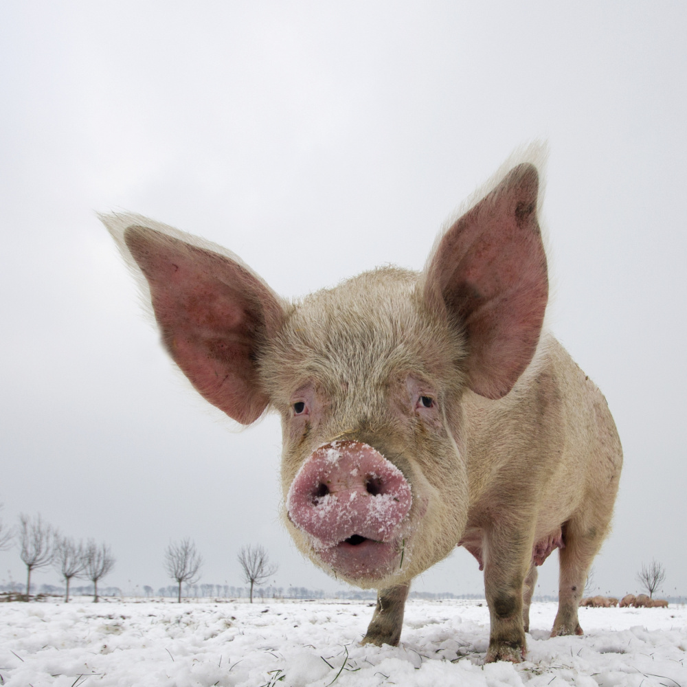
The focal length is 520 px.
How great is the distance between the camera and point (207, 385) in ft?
11.4

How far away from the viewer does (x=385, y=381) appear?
2658mm

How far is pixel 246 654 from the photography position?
12.0 feet

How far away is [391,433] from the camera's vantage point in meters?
2.46

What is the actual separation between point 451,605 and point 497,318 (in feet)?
47.8

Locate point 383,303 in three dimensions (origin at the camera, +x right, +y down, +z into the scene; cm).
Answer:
(24, -24, 310)

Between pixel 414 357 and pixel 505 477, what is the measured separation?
4.43ft

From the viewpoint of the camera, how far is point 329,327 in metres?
3.03

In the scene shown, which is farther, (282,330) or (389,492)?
(282,330)

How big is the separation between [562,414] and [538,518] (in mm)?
970

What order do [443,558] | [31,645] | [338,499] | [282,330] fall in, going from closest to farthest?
[338,499] → [443,558] → [282,330] → [31,645]

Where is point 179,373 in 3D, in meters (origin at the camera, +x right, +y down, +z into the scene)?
(-1.08, 0.20, 3.41)

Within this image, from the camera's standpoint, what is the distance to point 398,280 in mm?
3752

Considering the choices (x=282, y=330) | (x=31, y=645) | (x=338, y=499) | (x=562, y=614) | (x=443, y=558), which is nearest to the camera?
(x=338, y=499)

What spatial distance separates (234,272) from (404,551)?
6.19 ft

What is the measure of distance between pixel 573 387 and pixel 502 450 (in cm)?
158

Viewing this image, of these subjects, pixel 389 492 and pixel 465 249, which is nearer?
pixel 389 492

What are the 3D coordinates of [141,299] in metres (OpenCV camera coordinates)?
(-1.24, -0.27, 3.17)

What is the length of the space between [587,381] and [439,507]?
3.60m

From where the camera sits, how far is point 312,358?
9.69ft

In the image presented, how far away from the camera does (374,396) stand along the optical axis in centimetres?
258

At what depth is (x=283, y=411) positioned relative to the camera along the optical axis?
3252 mm
